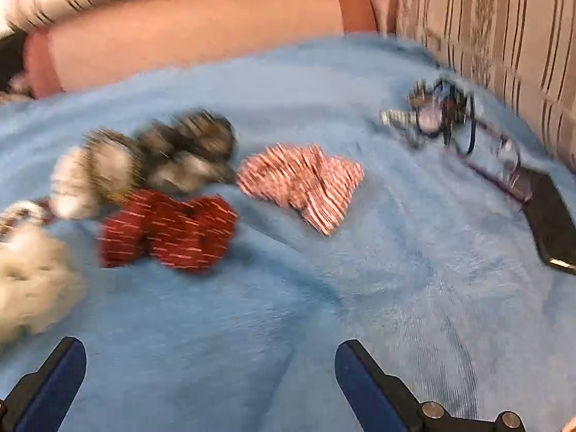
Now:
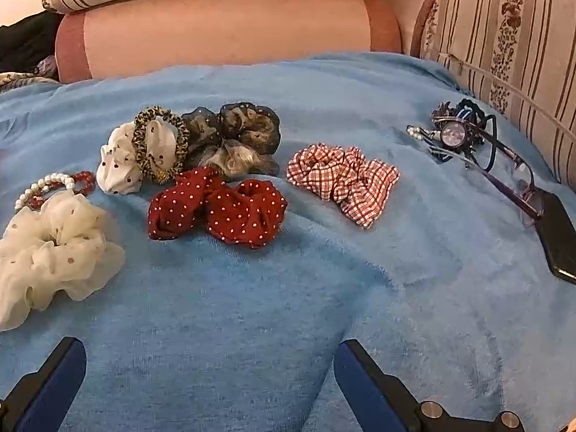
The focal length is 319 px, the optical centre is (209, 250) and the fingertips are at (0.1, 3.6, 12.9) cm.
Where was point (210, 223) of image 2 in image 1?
[158, 247]
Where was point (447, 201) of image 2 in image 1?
[421, 196]
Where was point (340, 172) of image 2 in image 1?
[296, 176]
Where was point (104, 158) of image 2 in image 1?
[58, 188]
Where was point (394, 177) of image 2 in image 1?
[356, 175]
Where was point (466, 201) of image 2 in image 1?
[444, 192]
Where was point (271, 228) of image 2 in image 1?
[219, 248]
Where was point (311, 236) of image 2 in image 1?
[261, 252]
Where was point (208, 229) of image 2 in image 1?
[157, 254]
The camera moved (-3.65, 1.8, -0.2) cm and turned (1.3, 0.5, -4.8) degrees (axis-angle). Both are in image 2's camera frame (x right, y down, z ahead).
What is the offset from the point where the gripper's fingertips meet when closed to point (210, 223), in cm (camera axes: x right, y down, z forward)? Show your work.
Same point in image 1: (158, 247)
Lens distortion: small
With the camera's turn undone = (158, 247) rotated by (-1.3, -0.5, 4.8) degrees = (155, 250)
Disparity in x = 155 - 210 = -55 px
Pixels from centre = 155 - 209 = -54 px
Depth = (focal length * move right - pixels from centre * move ahead) / disparity = (319 * (-3.65) - (-54) * (-0.2)) / (-55) = (-1164.35 - 10.8) / (-55) = -1175.15 / (-55) = 21.4 cm
Right of the camera = (x - centre x) * depth / focal length = (210 - 209) * 21.4 / 319 = 0.1 cm
Down from the camera = (y - centre y) * depth / focal length = (223 - 250) * 21.4 / 319 = -1.8 cm
Offset = (right, down, depth) - fingertips = (0.1, -1.8, 21.4) - (0.1, 3.6, 12.9) = (0.0, -5.4, 8.5) cm
Between the fingers? no
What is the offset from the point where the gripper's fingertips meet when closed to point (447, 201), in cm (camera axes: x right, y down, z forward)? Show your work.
Same point in image 1: (421, 196)
Lens distortion: too large to triangulate
Depth by eye ~ 22.5 cm
Right of the camera ~ 21.3 cm
Down from the camera ~ -4.4 cm
Offset = (right, down, depth) - fingertips = (21.3, -4.4, 22.5) - (0.1, 3.6, 12.9) = (21.2, -8.0, 9.6) cm
Between the fingers? no
